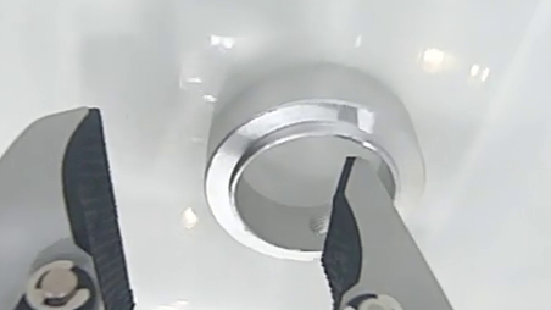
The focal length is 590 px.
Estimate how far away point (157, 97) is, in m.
0.14
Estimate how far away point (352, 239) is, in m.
0.11
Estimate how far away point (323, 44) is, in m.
0.12
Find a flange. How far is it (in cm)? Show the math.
Location: (280, 139)
Edges: (211, 209), (401, 105)
Size in the image = sqrt((401 - 211)^2 + (209 - 105)^2) = 217 px
True size ≈ 5.0 cm
Distance from the camera = focal length * true size / size in the image = 590 * 5.0 / 217 = 13.6 cm
